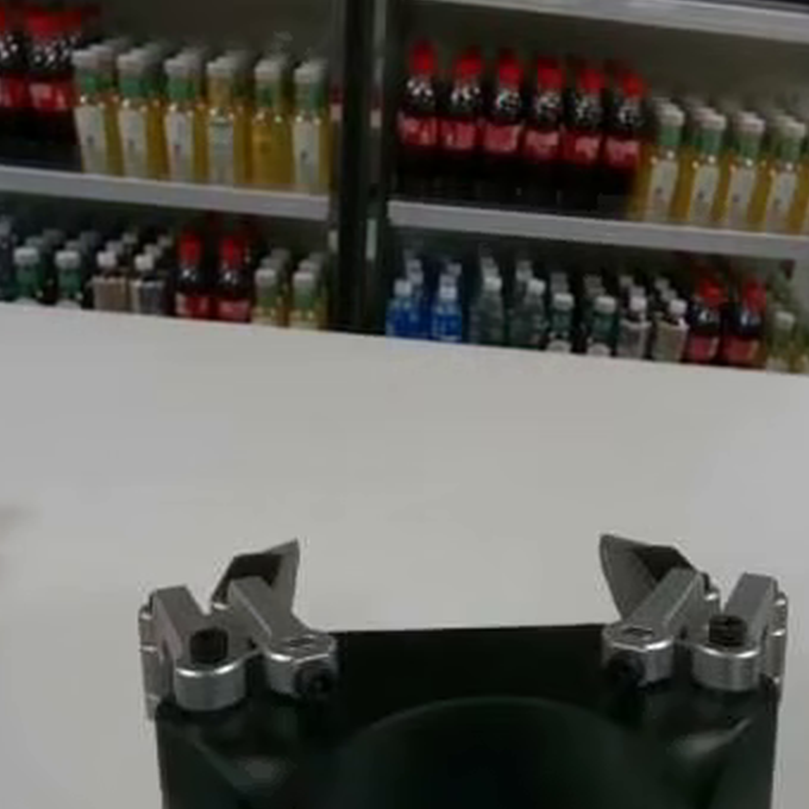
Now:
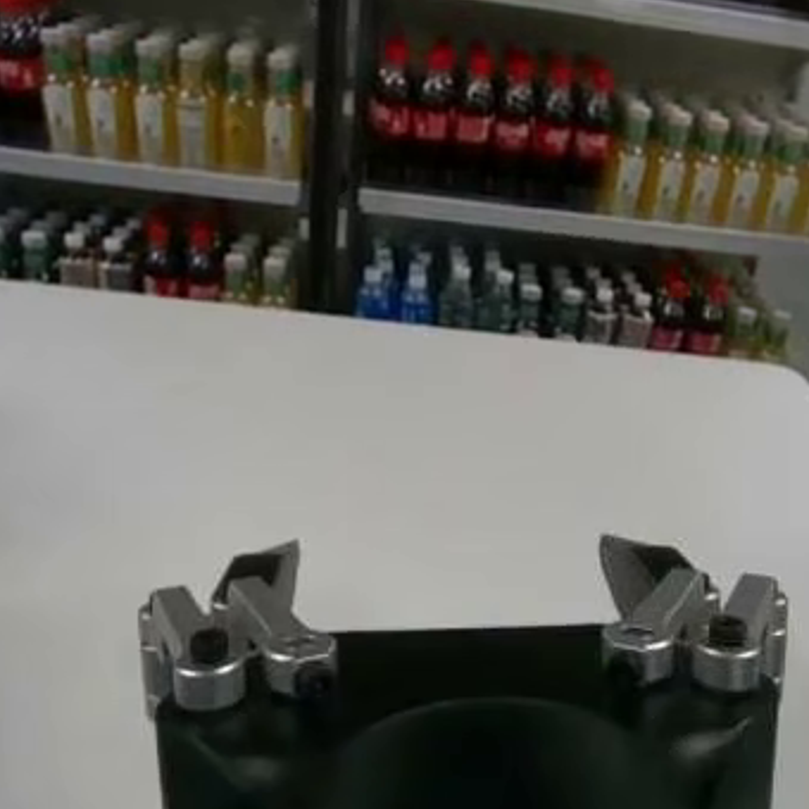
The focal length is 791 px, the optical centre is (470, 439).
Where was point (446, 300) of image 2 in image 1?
[476, 312]
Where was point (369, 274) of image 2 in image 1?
[400, 287]
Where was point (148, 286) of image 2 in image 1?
[179, 303]
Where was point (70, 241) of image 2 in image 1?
[103, 260]
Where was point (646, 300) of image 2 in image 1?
[680, 308]
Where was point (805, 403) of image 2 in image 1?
out of view
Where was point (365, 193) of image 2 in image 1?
[394, 206]
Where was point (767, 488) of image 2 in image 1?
out of view
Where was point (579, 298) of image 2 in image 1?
[612, 307]
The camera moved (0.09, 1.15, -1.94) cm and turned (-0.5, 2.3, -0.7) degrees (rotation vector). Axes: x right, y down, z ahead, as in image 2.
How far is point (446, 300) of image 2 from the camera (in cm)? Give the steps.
In image 1: (476, 312)
Lens distortion: small
Corrected for the turn = (476, 312) rotated by (0.5, -2.3, 0.7) degrees = (446, 305)
Shift in y = 305 − 300 = 5 px, too small to triangulate
Depth by eye ≈ 146.9 cm
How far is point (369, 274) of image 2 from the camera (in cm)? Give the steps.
In image 1: (400, 287)
Lens distortion: small
Corrected for the turn = (400, 287) rotated by (0.5, -2.3, 0.7) degrees = (370, 278)
Shift in y = 278 − 274 = 4 px, too small to triangulate
Depth by eye ≈ 146.2 cm
